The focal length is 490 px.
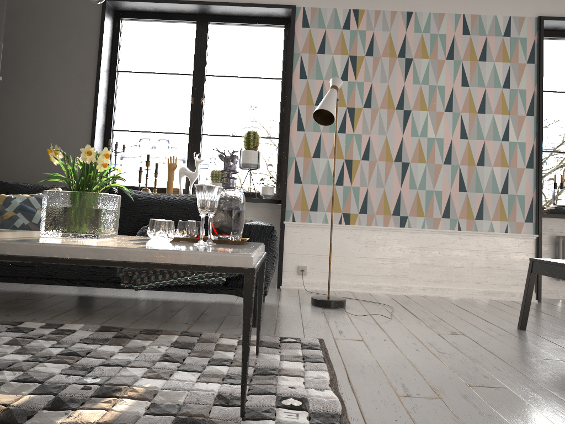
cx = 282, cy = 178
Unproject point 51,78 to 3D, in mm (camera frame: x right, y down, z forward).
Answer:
(-2179, -940, 4595)

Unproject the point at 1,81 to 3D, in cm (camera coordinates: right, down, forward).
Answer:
(-265, -92, 460)

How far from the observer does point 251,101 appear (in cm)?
3601

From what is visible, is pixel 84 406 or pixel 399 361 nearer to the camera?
pixel 84 406

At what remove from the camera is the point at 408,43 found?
457cm

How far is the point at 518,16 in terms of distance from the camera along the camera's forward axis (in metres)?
4.58

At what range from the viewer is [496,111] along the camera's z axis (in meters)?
4.51

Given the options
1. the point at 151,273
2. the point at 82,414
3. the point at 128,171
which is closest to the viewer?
the point at 82,414

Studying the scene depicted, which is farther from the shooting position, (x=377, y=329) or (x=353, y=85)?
(x=353, y=85)

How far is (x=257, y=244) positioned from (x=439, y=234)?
2.85m

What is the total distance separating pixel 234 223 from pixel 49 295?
2095mm

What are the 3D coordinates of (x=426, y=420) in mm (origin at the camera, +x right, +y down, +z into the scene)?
(464, 778, 1572)

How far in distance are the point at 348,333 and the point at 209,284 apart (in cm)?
83

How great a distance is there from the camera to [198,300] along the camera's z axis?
11.7 feet

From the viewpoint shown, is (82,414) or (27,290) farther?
(27,290)

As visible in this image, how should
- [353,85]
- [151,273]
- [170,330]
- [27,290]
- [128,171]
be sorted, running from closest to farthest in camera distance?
[170,330], [151,273], [27,290], [353,85], [128,171]

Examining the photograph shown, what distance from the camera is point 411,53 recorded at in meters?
4.56

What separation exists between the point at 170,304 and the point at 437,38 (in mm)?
3347

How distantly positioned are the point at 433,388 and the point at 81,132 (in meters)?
3.83

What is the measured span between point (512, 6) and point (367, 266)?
2.79 meters

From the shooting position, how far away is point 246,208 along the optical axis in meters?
4.75

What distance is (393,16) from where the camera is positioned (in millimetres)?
4599

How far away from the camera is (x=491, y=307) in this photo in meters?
3.90
